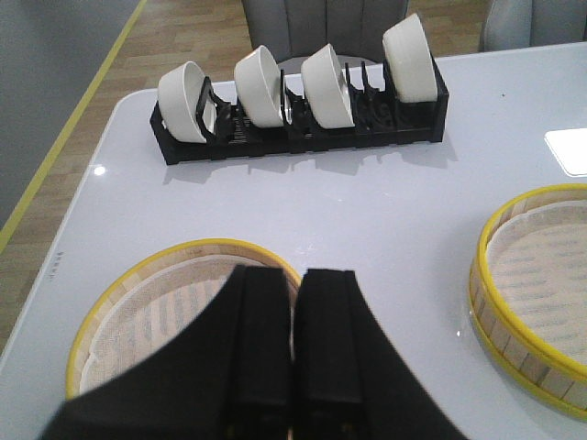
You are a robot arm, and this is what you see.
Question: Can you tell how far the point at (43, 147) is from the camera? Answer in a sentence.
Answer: From the viewpoint of this photo, the point at (43, 147) is 2087mm away.

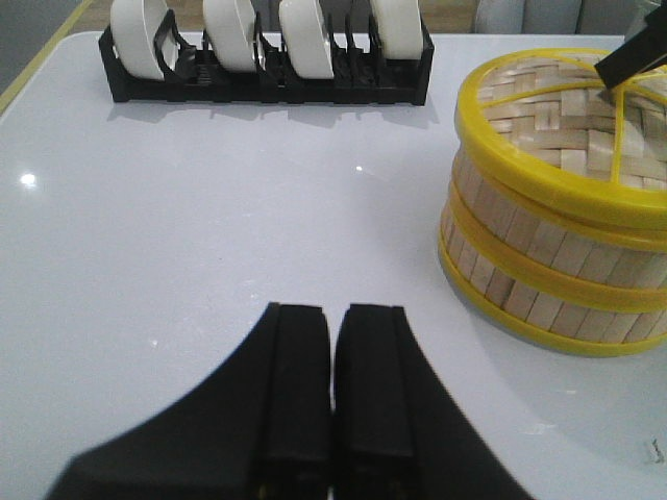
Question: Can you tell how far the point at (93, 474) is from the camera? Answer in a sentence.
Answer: From the viewpoint of this photo, the point at (93, 474) is 61mm away.

